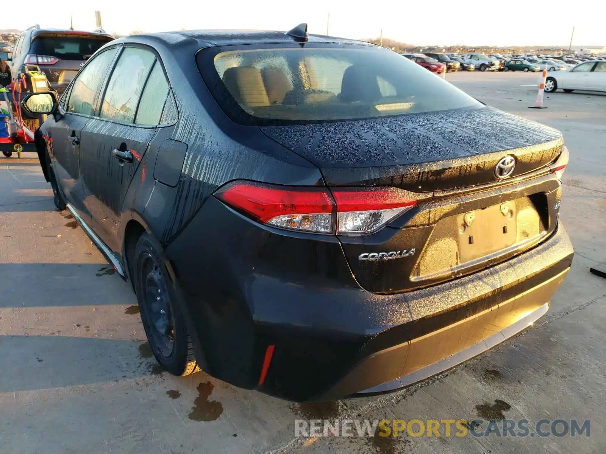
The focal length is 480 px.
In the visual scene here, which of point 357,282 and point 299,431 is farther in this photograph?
point 299,431

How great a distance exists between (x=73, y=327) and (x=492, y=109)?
103 inches

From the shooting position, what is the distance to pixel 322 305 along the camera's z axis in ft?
5.19

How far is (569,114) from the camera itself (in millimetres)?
12477

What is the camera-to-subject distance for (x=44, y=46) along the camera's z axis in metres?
7.88

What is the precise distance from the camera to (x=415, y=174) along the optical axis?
5.18ft

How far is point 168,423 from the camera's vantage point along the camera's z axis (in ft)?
6.92

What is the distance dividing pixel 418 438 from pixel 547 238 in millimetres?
1066

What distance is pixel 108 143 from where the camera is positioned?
8.68 feet

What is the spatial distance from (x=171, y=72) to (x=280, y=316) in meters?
1.30

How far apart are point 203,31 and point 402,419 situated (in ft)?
7.28

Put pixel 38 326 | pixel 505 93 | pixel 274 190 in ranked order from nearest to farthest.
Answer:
pixel 274 190 → pixel 38 326 → pixel 505 93

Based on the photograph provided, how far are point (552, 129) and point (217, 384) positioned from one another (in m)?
2.00

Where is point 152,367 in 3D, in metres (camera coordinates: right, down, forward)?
(-0.78, 0.73, 2.47)

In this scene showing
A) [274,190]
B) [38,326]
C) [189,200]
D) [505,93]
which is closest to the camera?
[274,190]

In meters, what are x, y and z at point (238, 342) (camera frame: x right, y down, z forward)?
(-0.23, 0.42, 1.74)

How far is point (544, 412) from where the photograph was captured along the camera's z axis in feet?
7.26

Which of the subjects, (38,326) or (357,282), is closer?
(357,282)

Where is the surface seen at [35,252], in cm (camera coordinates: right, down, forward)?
(-216, 21, 387)

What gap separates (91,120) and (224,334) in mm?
1916

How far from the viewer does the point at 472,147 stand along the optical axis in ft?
5.69

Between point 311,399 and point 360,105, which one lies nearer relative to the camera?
point 311,399

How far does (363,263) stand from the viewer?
159cm
